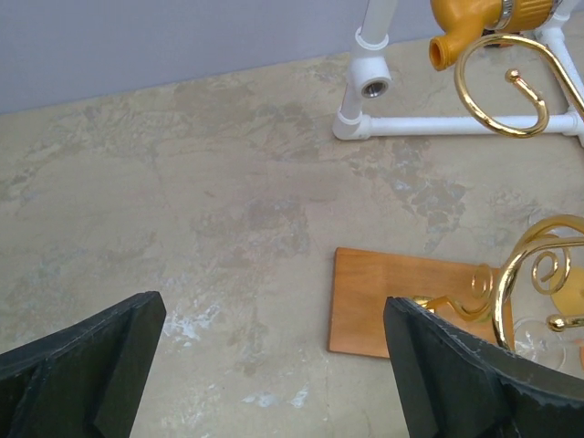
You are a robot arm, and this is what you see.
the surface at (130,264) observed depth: 0.46 metres
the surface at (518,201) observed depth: 0.54 metres
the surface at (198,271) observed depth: 0.47 metres
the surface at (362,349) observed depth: 0.43 metres
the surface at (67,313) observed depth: 0.44 metres
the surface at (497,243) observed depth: 0.51 metres
